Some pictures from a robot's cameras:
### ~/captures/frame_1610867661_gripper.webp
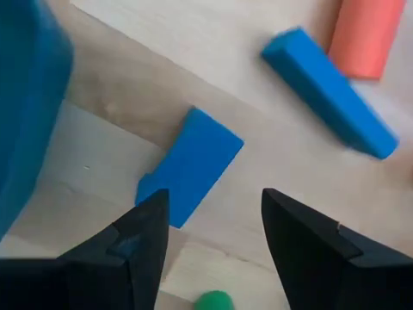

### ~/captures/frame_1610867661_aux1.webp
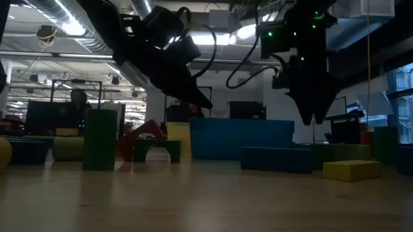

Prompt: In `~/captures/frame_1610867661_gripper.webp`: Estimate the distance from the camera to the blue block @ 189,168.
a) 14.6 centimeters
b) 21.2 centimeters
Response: a) 14.6 centimeters

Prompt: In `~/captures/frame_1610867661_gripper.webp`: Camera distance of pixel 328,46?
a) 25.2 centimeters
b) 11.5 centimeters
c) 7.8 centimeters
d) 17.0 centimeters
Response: d) 17.0 centimeters

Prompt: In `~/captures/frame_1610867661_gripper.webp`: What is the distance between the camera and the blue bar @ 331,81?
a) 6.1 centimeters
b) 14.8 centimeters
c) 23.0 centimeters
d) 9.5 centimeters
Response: b) 14.8 centimeters

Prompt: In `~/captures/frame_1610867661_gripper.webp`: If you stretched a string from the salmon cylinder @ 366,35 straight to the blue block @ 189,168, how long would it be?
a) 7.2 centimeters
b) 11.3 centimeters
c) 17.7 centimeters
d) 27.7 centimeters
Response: b) 11.3 centimeters

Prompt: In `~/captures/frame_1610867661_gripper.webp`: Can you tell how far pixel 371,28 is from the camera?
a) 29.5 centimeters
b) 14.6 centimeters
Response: b) 14.6 centimeters

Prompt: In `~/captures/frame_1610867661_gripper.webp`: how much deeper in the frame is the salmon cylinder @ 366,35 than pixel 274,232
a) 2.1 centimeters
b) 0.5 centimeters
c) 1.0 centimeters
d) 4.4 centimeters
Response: d) 4.4 centimeters

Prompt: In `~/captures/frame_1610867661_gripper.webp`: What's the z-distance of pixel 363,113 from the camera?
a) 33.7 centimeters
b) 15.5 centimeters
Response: b) 15.5 centimeters

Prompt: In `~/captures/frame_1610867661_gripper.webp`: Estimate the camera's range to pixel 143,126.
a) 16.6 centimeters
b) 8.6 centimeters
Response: a) 16.6 centimeters

